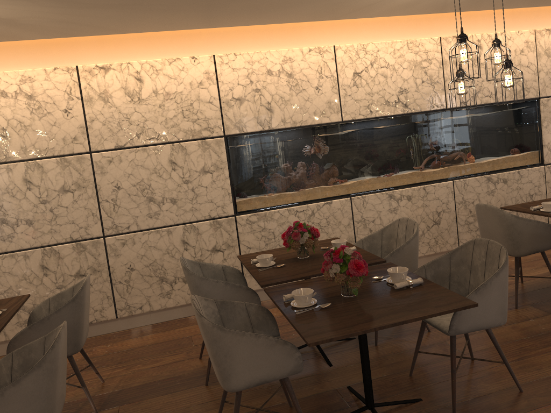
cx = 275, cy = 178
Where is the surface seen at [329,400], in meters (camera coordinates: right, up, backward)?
(0.33, -1.38, -2.95)

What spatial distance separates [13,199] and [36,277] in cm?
74

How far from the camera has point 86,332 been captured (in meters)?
3.26

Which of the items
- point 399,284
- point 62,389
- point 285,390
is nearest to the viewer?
point 62,389

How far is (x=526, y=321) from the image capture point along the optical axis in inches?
145

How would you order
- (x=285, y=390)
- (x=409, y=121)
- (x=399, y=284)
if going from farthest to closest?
(x=409, y=121)
(x=285, y=390)
(x=399, y=284)

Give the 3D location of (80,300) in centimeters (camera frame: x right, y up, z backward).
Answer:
(-126, -79, -310)

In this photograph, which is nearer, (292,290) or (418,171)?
(292,290)

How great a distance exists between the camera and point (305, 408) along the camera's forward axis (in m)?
2.90

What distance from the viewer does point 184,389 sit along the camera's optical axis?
3301 mm

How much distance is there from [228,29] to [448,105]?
2528 mm

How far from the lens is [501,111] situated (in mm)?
5460

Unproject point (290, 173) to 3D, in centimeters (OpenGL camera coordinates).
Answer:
(16, 5, -487)

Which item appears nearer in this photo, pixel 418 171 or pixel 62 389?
pixel 62 389

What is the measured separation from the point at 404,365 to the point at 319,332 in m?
1.32

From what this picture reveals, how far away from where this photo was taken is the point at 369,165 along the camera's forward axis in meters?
5.09

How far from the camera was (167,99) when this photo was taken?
4.50 metres

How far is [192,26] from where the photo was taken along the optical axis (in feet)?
13.1

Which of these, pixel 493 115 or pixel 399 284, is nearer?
pixel 399 284

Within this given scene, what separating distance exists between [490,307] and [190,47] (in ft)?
11.1

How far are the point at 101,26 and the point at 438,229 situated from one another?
3.97 meters

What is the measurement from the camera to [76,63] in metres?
4.31

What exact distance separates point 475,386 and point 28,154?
13.0 feet
